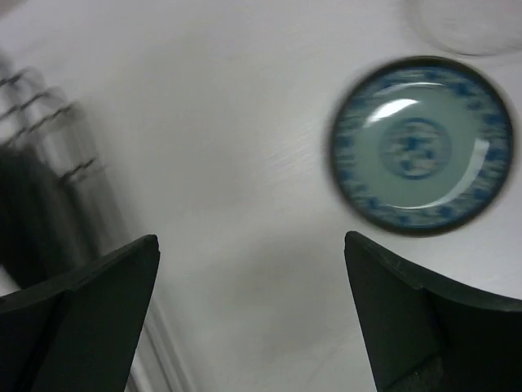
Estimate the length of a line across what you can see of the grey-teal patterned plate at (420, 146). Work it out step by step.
Actual span ≈ 15.3 cm
Edges: (421, 56), (421, 234)
Apparent span = 234 − 56 = 178 px
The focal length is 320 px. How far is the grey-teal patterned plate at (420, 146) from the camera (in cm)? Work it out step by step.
Depth = focal length × actual span / apparent span = 320 × 15.3 / 178 = 27.5 cm
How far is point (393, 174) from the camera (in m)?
0.284
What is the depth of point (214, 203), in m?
0.317
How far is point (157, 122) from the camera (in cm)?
32.4
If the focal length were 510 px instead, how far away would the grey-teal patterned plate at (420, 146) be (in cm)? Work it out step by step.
Depth = focal length × actual span / apparent span = 510 × 15.3 / 178 = 43.8 cm
